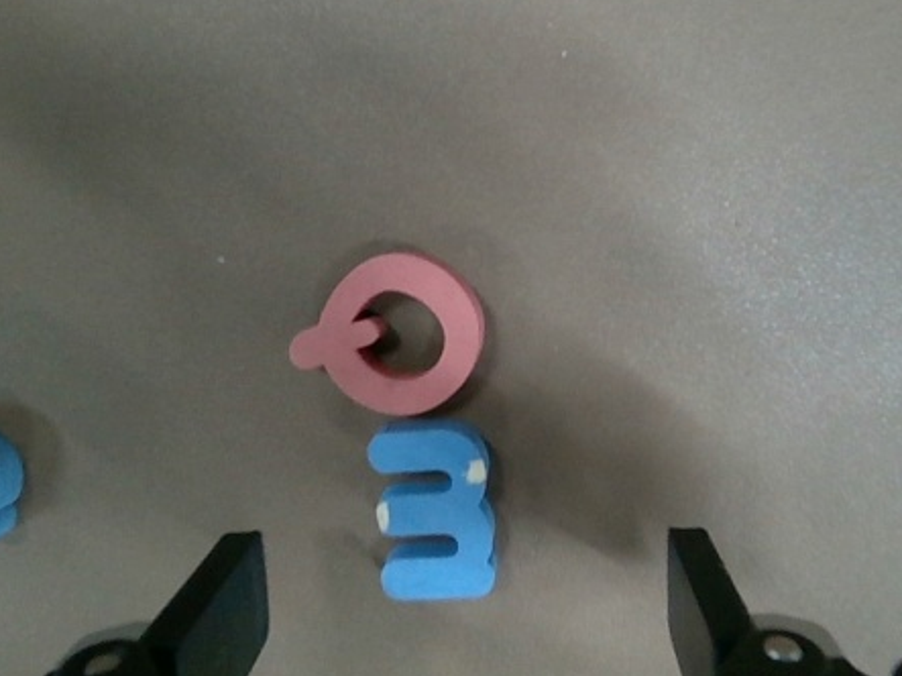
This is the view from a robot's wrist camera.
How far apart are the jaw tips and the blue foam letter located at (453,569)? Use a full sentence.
The gap between the jaw tips and the blue foam letter located at (453,569) is about 0.4 centimetres.

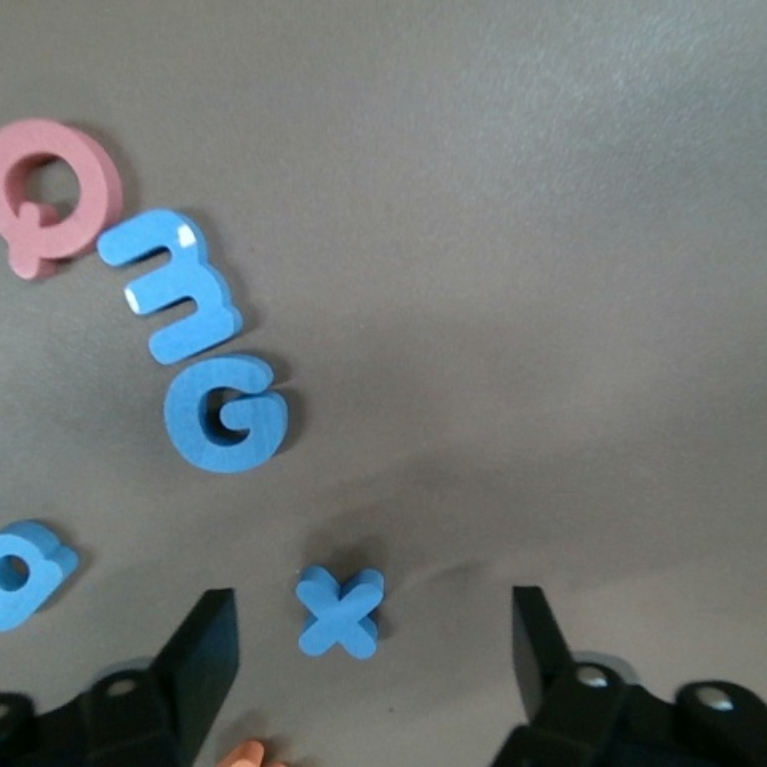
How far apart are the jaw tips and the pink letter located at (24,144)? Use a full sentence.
The gap between the jaw tips and the pink letter located at (24,144) is about 14.6 centimetres.

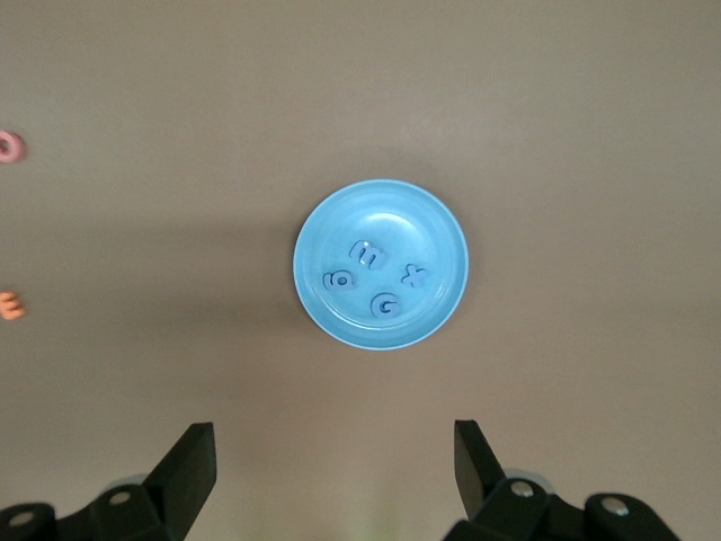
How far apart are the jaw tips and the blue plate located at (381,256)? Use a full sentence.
The gap between the jaw tips and the blue plate located at (381,256) is about 35.6 centimetres.

